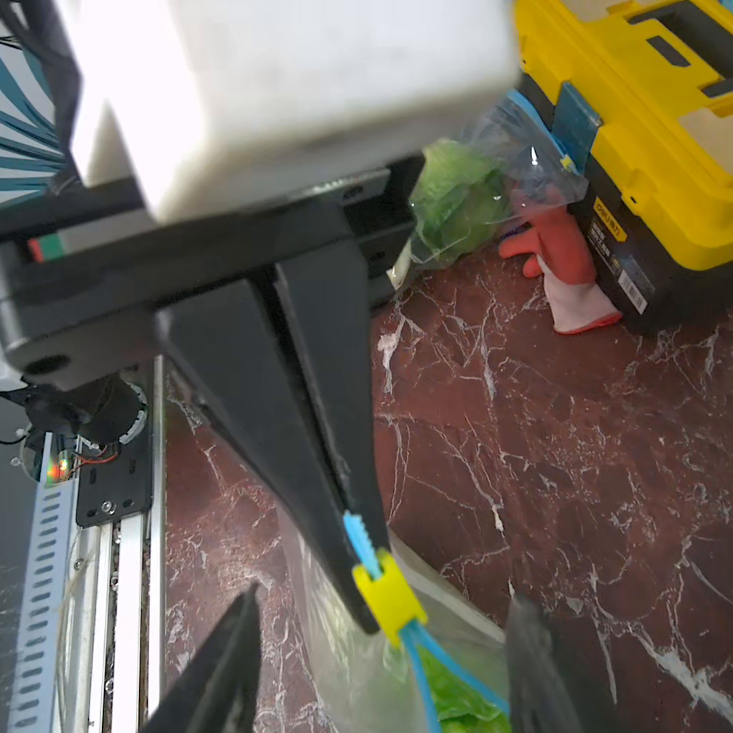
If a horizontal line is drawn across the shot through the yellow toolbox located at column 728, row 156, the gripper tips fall below it.
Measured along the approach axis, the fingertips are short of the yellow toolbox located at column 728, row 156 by 32.8 cm.
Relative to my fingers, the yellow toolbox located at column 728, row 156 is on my right.
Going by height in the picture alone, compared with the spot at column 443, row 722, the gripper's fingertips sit higher.
